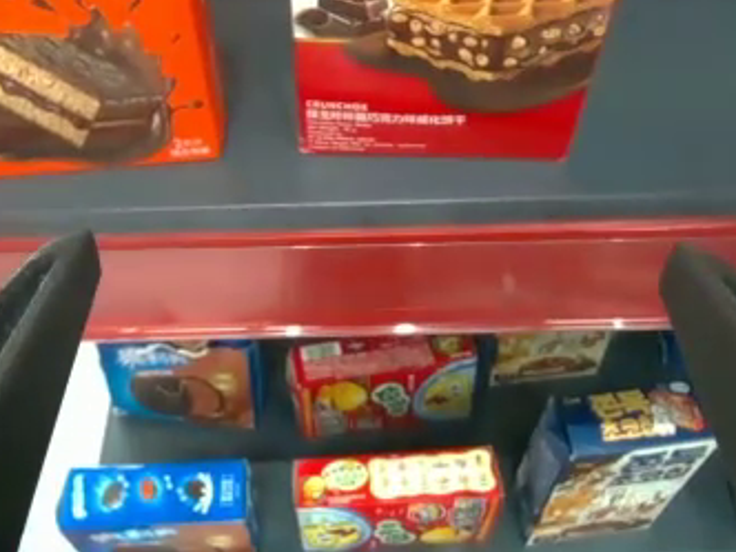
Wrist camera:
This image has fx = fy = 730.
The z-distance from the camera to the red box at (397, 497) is 51.1 centimetres.
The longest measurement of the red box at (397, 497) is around 14.3 centimetres.
